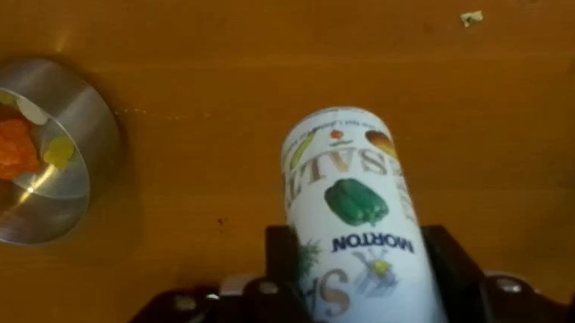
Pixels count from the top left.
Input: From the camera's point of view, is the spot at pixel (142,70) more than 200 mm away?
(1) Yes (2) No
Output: 1
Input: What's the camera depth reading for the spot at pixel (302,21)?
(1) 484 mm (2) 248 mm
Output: 2
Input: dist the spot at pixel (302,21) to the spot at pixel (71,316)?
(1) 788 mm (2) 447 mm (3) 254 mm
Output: 3
